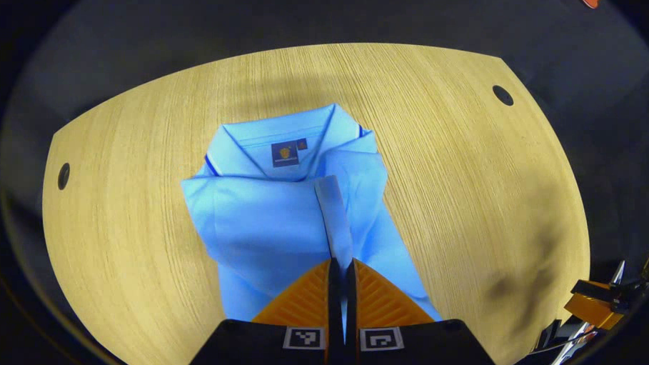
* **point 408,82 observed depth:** 31.1 cm
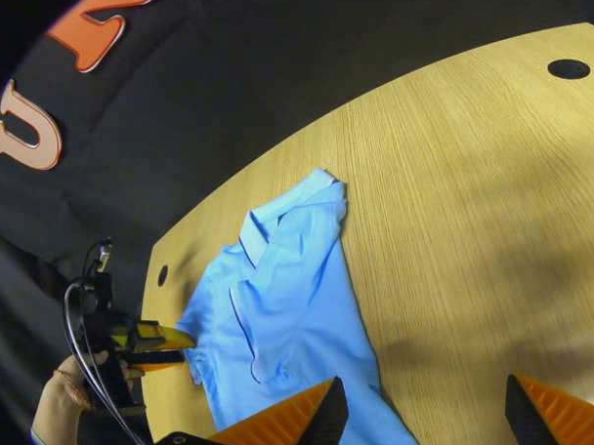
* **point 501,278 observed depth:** 18.9 cm
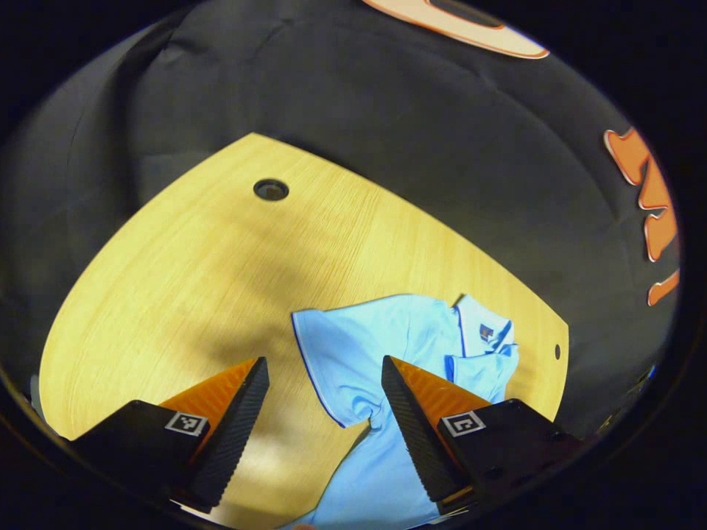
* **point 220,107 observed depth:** 28.4 cm
